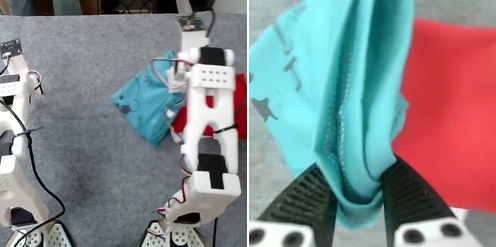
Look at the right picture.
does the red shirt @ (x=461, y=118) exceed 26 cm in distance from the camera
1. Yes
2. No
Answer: 2.
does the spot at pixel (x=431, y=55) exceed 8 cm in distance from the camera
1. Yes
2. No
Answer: 1.
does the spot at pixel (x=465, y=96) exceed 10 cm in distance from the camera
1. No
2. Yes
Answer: 2.
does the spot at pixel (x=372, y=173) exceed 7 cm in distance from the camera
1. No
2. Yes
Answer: 2.
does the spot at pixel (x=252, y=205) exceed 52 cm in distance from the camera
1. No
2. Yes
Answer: 1.
